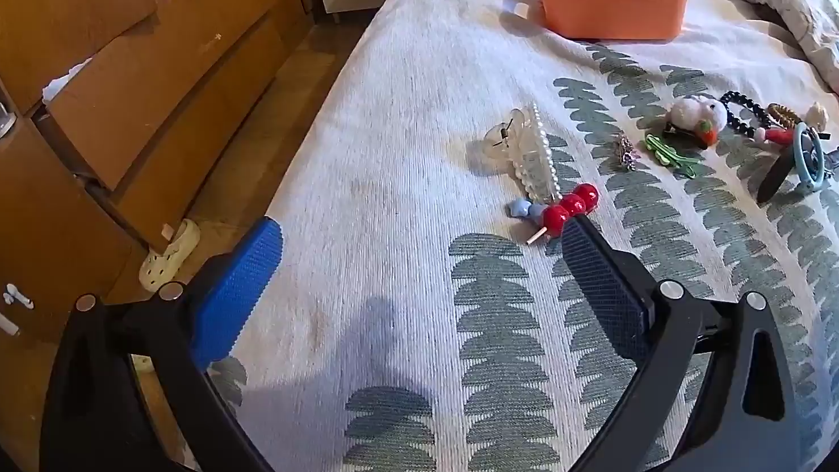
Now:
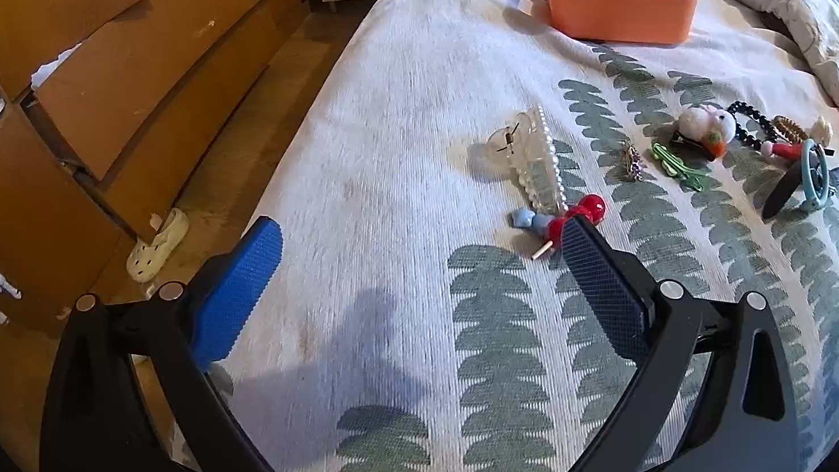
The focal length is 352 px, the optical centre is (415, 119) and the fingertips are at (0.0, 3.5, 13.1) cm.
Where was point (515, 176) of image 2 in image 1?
[512, 169]
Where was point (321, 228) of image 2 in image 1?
[329, 223]
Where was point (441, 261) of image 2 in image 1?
[442, 249]
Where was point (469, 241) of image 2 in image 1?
[468, 230]
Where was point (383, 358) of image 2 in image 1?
[388, 341]
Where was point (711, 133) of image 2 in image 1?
[702, 122]
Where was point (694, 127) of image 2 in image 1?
[686, 117]
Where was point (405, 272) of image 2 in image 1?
[408, 260]
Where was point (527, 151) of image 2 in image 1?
[521, 145]
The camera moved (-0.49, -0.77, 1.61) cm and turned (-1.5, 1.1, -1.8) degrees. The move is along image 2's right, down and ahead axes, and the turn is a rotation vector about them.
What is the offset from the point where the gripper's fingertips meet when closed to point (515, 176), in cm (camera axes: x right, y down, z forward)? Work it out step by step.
In image 1: (512, 169)
Lens distortion: small
Corrected for the turn = (512, 169) rotated by (1.5, -1.1, 1.8) degrees = (503, 162)
Shift in y = 162 - 176 = -14 px
Pixels from centre = 162 - 119 = 43 px
Depth = (focal length * move down - pixels from centre * move ahead) / shift = (352 * (-0.77) - 43 * 1.61) / (-14) = (-271.04 - 69.23) / (-14) = -340.27 / (-14) = 24.3 cm
Right of the camera ≈ 7.2 cm
Down from the camera ≈ 4.1 cm
Offset = (right, down, depth) - fingertips = (7.2, 4.1, 24.3) - (0.0, 3.5, 13.1) = (7.2, 0.6, 11.2) cm
Between the fingers? no
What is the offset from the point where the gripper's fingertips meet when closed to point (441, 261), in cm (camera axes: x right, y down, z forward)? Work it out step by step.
In image 1: (442, 249)
Lens distortion: too large to triangulate
Depth ≈ 19.5 cm
Right of the camera ≈ 1.5 cm
Down from the camera ≈ 8.4 cm
Offset = (right, down, depth) - fingertips = (1.5, 8.4, 19.5) - (0.0, 3.5, 13.1) = (1.5, 4.9, 6.4) cm
Between the fingers? no
